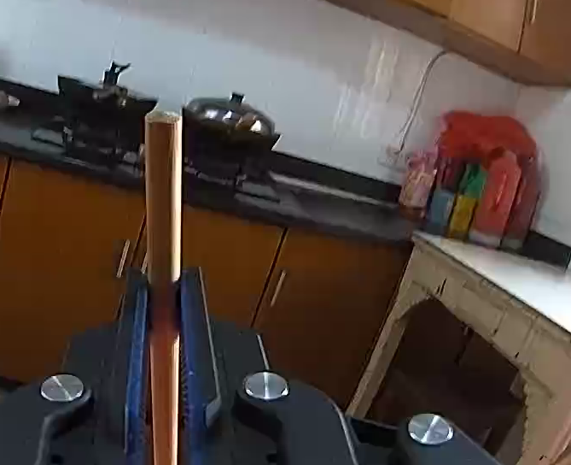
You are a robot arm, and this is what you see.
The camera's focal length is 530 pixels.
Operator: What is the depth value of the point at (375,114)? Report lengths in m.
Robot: Roughly 2.01 metres.
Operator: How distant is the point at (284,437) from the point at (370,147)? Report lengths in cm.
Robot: Roughly 203 centimetres.
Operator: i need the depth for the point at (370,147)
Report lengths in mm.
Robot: Roughly 2047 millimetres.
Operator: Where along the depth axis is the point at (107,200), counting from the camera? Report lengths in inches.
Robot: Roughly 50 inches.
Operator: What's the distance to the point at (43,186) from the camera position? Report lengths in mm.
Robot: Roughly 1201 millimetres.
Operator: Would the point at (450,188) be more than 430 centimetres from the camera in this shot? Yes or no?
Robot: No.
